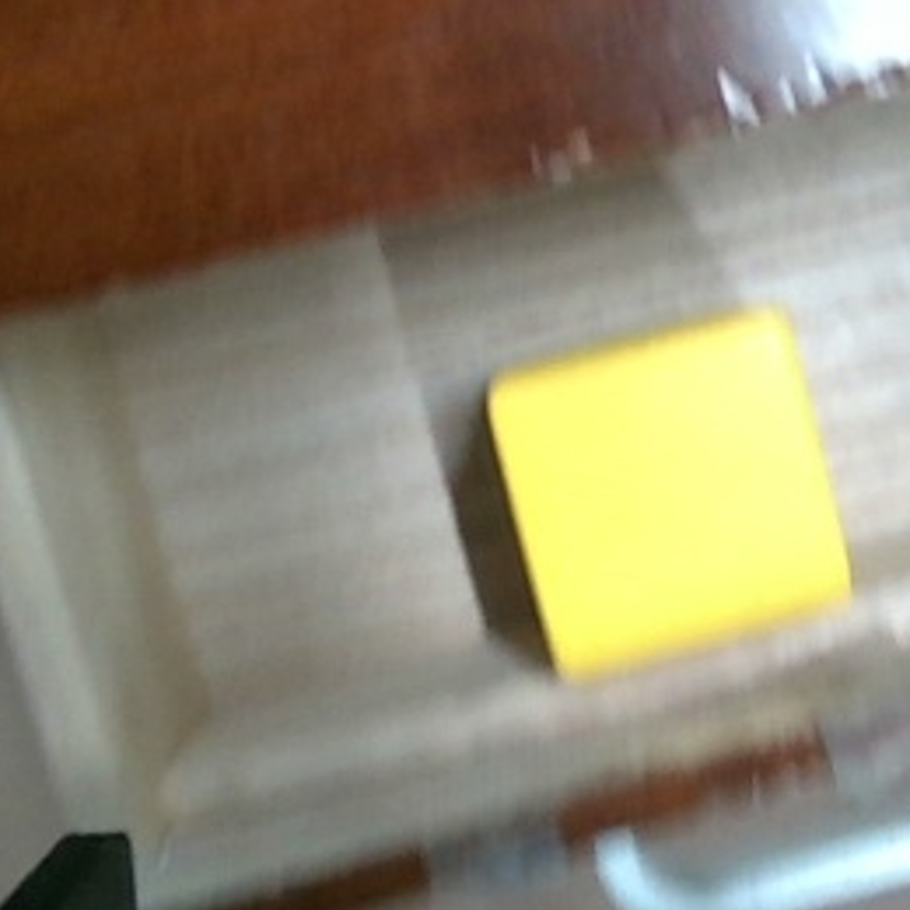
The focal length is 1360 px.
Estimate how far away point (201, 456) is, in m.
0.259
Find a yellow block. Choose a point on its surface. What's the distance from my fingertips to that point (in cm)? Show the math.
Where the fingertips would meet: pixel (546, 876), depth ≈ 16.4 cm
Yellow block: pixel (663, 456), depth ≈ 21.6 cm
Ahead = object depth - fingertip depth = 21.6 - 16.4 = 5.2 cm
Right of the fingertips ≈ 1.5 cm
Down from the fingertips ≈ -4.8 cm
Distance = √(ahead² + right² + down²) = √(5.2² + 1.5² + (-4.8)²) = 7.2 cm
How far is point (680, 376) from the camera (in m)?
0.215
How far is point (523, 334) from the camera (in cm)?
26.0
